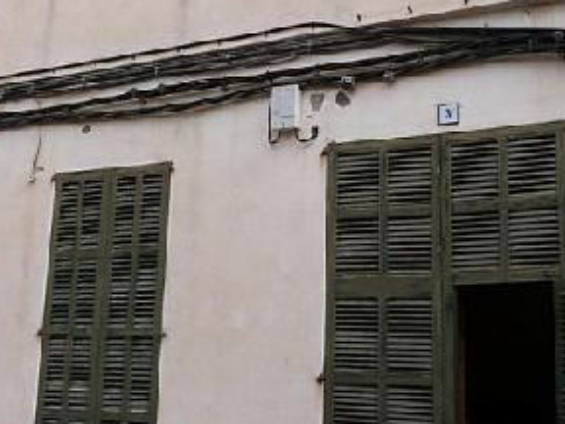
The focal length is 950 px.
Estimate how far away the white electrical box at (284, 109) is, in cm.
666.0
